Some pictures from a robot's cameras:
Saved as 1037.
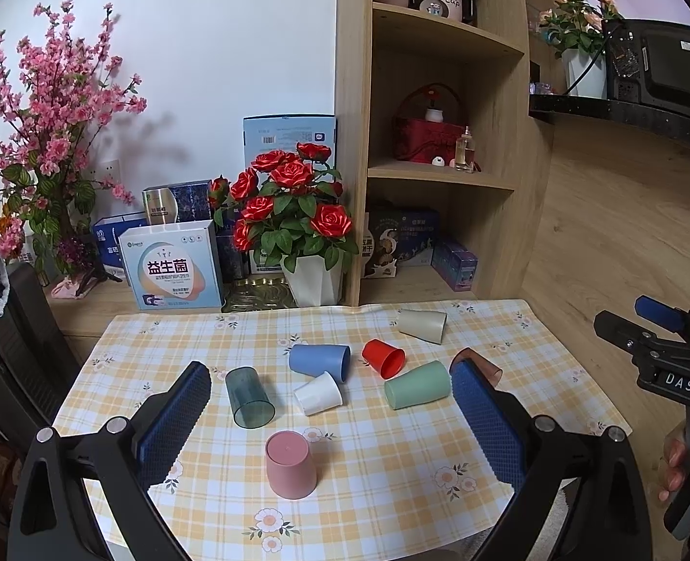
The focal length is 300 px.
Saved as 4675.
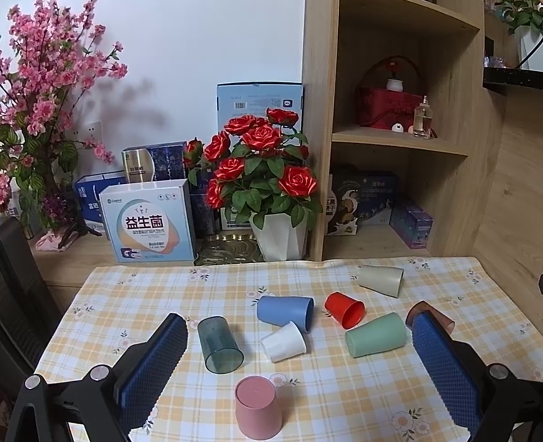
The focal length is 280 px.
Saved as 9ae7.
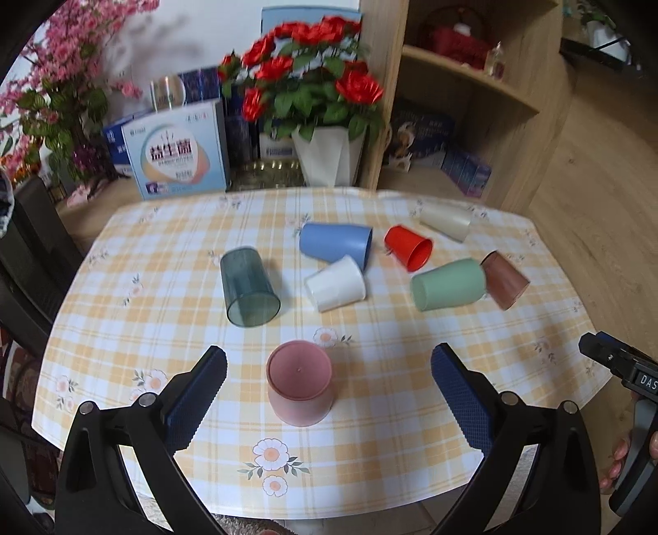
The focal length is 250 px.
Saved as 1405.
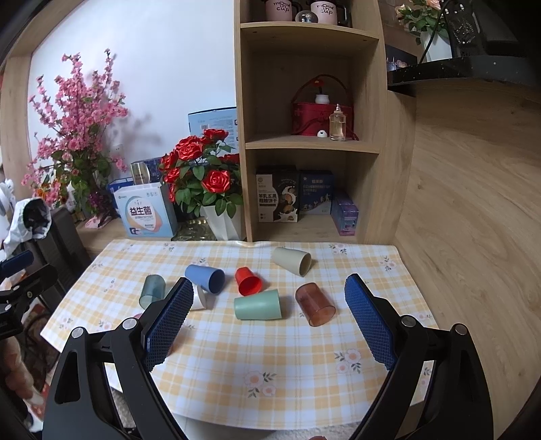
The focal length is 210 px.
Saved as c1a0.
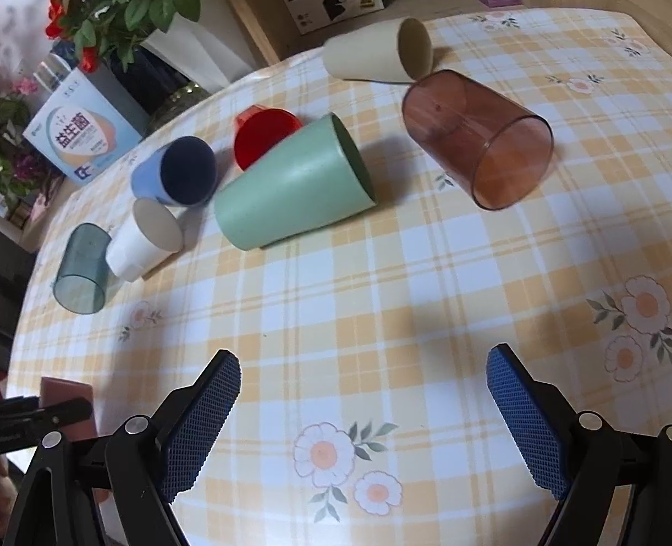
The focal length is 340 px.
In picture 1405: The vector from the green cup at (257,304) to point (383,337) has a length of 411 millimeters.
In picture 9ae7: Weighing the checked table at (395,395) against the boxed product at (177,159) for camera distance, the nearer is the checked table.
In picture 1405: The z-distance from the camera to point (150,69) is 721 millimeters.
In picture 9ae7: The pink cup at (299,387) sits 183 millimeters from the camera.
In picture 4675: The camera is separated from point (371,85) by 814 millimeters.
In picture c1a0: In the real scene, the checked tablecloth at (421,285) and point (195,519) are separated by 233 millimeters, point to point.
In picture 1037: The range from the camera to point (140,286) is 711 millimeters.
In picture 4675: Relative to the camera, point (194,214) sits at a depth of 896 millimeters.
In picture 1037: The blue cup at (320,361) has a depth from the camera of 526 millimeters.
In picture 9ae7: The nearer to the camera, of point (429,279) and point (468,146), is point (429,279).
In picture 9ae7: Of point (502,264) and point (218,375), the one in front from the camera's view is point (218,375).
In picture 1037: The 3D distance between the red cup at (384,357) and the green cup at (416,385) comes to 86 millimeters.
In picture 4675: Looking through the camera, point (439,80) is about 705 millimeters away.
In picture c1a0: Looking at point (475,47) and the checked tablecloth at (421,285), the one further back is point (475,47).
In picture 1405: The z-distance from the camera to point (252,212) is 751 millimeters.
